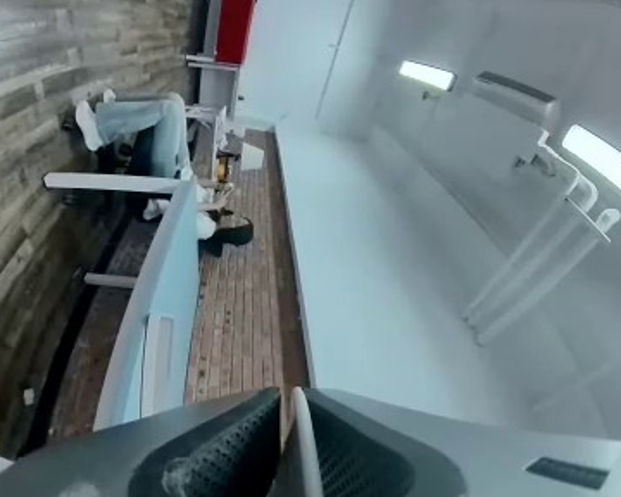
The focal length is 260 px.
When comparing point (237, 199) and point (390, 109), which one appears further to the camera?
point (390, 109)

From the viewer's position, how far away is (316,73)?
3.544m

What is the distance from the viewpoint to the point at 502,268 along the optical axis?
5.215 feet

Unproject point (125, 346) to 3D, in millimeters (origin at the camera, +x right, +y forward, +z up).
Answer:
(-421, 485, -223)

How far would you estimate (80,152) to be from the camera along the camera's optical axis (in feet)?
3.518

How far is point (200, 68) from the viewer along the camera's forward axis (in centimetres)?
315.1

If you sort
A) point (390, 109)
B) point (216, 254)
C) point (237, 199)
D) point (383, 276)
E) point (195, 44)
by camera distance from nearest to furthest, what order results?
point (216, 254)
point (383, 276)
point (237, 199)
point (195, 44)
point (390, 109)

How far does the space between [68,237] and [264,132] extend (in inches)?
136.76

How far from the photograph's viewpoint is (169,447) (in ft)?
0.166

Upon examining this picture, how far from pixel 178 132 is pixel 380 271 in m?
1.660

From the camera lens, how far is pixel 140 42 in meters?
1.453

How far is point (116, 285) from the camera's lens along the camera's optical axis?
1296 mm

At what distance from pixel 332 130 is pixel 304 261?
10.339 ft

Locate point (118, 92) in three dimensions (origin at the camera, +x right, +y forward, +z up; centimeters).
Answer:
(-126.6, 134.2, 108.2)

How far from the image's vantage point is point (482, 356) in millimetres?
1659

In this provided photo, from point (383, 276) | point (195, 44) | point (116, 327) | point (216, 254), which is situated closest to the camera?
point (116, 327)

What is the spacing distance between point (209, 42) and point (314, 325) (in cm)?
393.2

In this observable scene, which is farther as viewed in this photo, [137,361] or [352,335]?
[352,335]

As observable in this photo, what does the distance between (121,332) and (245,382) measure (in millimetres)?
890

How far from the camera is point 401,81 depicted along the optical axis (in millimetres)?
3522

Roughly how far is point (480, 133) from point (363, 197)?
4.329 ft

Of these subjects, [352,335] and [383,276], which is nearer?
[352,335]

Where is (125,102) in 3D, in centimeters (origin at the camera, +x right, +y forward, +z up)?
(-88.5, 99.9, 73.1)
